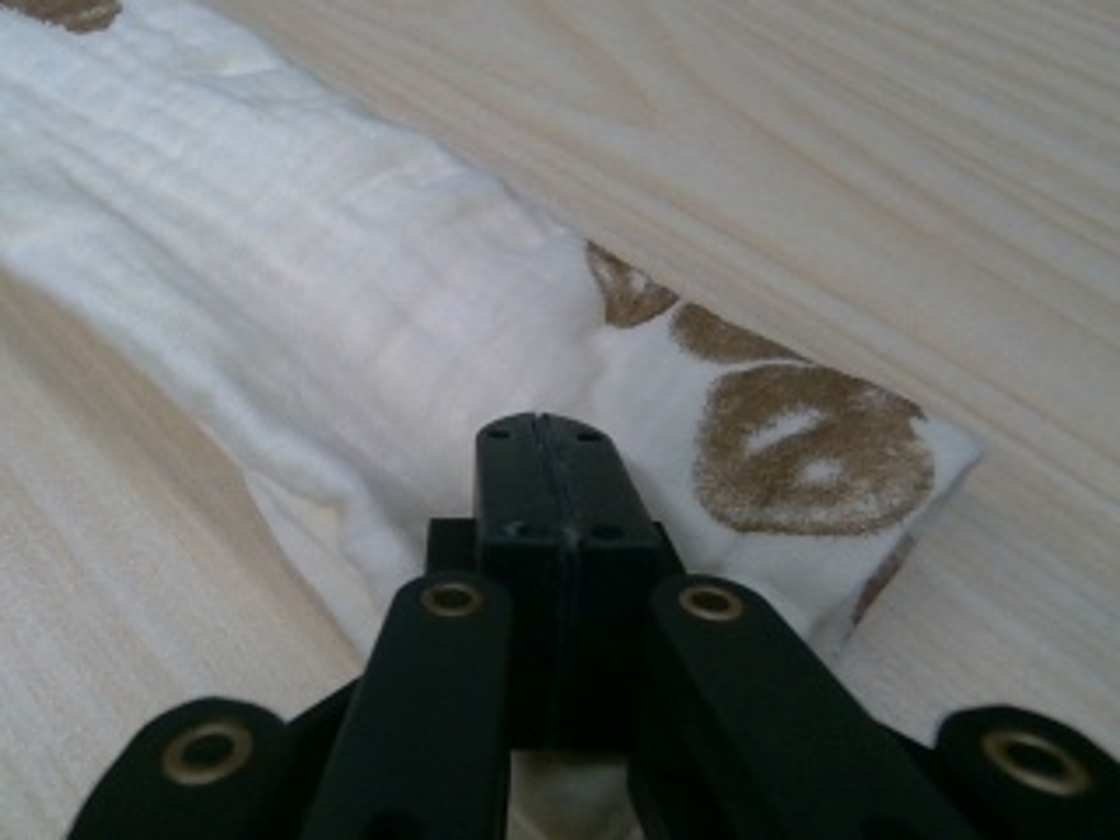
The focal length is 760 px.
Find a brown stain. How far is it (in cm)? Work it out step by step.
Pixel: (834, 477)
Opposite edges: (701, 449), (925, 449)
Apparent size = 925 - 701 = 224 px
Real size ≈ 2.5 cm
Distance from the camera = focal length * real size / apparent size = 760 * 2.5 / 224 = 8.5 cm
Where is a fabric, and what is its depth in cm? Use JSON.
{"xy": [320, 274], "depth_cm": 11.8}
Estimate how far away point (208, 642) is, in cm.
11.2
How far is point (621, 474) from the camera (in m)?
0.09
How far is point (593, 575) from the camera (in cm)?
7.4
